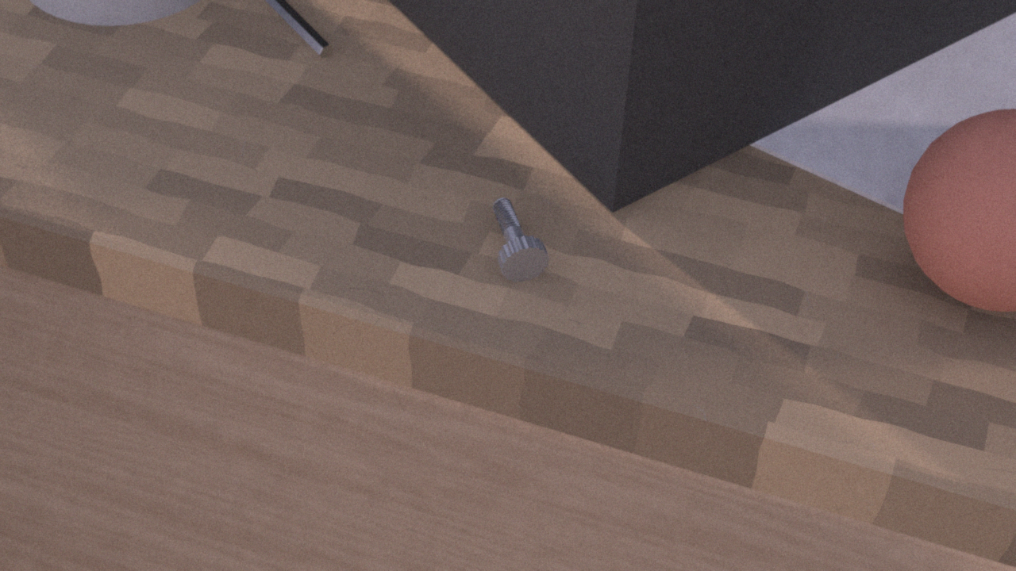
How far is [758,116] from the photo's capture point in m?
0.447

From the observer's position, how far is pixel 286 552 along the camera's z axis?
108.2 centimetres

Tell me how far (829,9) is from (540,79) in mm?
91

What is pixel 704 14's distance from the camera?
395mm

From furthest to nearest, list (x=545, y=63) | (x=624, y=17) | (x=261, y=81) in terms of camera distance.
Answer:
(x=261, y=81)
(x=545, y=63)
(x=624, y=17)

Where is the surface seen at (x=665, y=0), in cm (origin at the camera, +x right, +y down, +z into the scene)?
(4.2, -7.7, 38.0)

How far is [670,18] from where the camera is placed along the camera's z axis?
0.387m

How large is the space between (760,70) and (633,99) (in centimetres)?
5.3

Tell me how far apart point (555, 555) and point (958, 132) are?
0.748 metres

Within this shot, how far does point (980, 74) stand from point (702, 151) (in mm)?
113

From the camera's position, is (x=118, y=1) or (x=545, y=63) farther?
(x=118, y=1)

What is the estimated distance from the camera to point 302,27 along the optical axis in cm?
48.4

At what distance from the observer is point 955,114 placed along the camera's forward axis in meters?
0.467

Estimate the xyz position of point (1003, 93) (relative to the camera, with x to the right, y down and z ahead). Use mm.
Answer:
(167, -65, 475)

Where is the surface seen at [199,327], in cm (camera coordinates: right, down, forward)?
(-26.9, 3.6, 123.2)

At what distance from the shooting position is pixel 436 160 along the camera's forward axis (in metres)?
0.448

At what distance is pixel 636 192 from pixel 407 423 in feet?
2.490

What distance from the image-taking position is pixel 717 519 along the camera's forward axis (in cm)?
111.4

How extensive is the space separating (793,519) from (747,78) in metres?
0.746

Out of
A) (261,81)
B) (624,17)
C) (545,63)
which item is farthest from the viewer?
(261,81)

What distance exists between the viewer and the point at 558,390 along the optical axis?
1.301ft

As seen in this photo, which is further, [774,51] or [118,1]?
[118,1]

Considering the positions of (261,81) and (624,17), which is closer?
(624,17)
